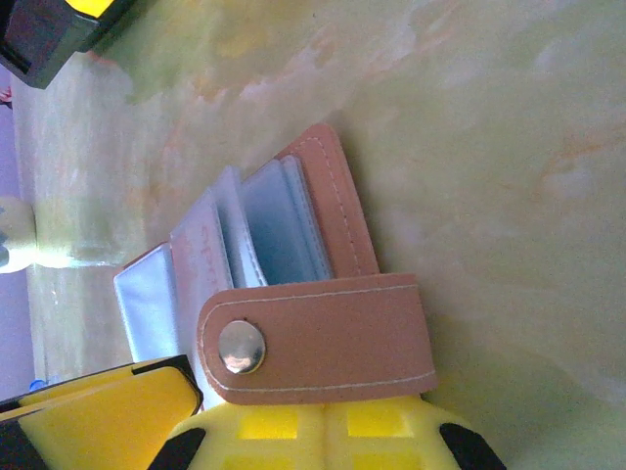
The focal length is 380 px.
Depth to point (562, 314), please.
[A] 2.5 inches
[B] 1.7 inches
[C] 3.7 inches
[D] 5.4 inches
A

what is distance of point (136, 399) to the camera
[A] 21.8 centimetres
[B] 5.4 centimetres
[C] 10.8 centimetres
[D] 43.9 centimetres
C

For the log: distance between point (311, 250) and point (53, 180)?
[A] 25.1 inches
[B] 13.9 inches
B

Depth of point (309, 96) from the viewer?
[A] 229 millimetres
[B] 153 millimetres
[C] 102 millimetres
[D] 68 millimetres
C

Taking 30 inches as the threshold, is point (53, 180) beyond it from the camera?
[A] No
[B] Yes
A

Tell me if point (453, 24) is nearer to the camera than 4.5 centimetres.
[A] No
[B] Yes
A

